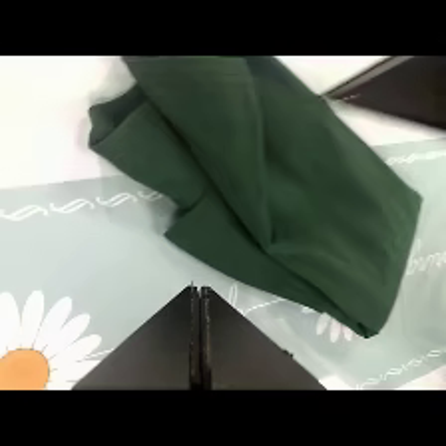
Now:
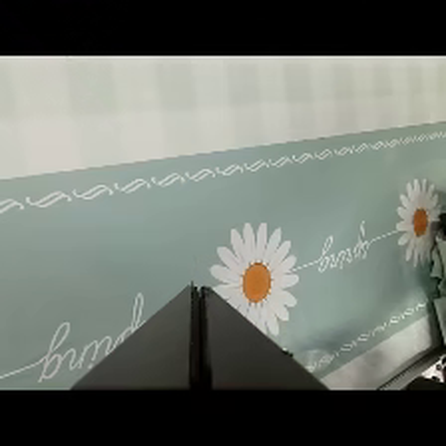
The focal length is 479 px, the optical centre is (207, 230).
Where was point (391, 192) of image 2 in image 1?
out of view
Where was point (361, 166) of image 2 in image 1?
out of view
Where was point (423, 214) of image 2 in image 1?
out of view
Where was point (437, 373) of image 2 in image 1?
out of view
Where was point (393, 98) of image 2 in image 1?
out of view
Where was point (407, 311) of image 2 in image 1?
out of view
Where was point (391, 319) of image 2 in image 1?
out of view
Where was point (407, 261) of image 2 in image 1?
out of view
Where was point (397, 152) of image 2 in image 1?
out of view
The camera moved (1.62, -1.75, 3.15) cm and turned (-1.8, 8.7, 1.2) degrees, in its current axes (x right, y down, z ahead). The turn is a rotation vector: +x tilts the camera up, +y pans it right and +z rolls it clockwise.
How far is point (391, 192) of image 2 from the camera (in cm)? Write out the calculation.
Same point in image 1: out of view, so can't triangulate
Depth by eye ≈ 59.6 cm
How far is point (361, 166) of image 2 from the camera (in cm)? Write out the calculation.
Same point in image 1: out of view, so can't triangulate
Depth by eye ≈ 55.9 cm
